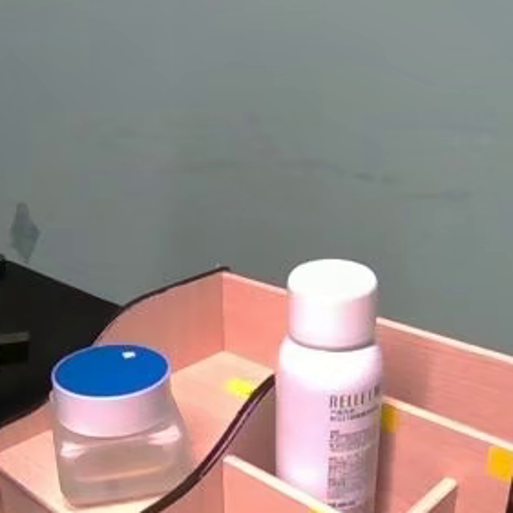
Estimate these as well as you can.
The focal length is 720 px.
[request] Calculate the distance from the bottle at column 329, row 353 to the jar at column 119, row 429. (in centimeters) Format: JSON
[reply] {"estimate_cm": 9.6}
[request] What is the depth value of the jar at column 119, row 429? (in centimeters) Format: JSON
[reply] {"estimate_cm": 30.9}
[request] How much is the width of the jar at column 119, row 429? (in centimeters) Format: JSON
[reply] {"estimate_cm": 5.7}
